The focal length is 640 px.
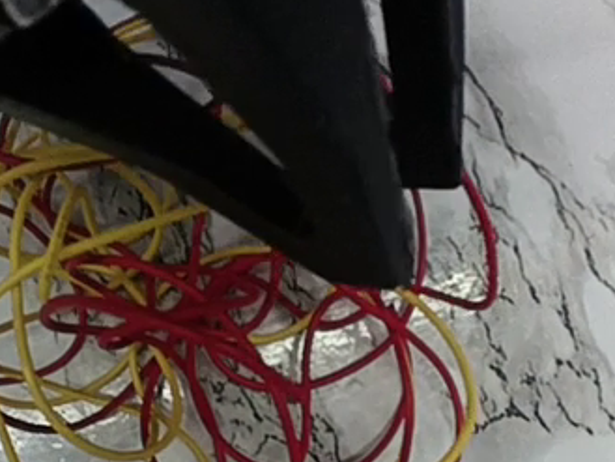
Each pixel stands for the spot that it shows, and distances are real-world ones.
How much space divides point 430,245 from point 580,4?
94 millimetres

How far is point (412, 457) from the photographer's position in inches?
5.72

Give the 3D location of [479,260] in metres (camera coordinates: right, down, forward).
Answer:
(0.043, 0.007, 0.158)

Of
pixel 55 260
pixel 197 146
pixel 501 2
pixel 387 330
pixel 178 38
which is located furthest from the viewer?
pixel 501 2

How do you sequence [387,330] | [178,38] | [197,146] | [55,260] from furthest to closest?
[387,330] > [55,260] > [197,146] > [178,38]

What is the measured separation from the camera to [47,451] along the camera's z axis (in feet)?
0.441

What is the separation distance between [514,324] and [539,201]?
33 mm

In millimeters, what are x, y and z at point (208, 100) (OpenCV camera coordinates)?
(-24, -33, 157)

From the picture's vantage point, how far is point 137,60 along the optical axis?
0.269ft

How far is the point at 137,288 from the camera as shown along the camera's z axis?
13.9 centimetres

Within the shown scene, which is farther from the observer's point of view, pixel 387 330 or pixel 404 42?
pixel 387 330

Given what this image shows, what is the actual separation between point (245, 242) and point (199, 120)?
68 mm

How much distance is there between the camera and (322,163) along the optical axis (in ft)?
0.214

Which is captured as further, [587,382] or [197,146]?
[587,382]

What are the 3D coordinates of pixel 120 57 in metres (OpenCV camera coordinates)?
(-0.024, -0.023, 0.081)

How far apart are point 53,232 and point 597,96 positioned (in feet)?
0.495

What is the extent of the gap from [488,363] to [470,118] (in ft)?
0.206

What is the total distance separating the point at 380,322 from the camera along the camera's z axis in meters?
0.151

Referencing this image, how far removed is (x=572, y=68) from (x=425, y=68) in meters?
0.108

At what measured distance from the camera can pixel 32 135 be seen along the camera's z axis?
14.7cm

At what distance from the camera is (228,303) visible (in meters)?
0.143

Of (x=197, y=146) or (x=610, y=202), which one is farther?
(x=610, y=202)

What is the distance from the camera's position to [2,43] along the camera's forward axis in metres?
0.072
